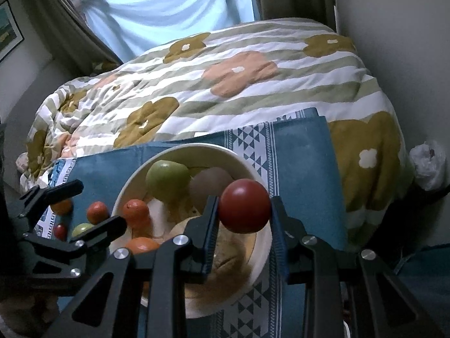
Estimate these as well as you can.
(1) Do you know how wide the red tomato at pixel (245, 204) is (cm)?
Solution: 2.9 centimetres
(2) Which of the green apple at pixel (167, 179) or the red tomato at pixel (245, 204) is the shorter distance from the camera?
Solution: the red tomato
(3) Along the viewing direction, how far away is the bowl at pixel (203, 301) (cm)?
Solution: 14.5 centimetres
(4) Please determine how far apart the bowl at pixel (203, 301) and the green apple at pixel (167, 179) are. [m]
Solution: 0.132 metres
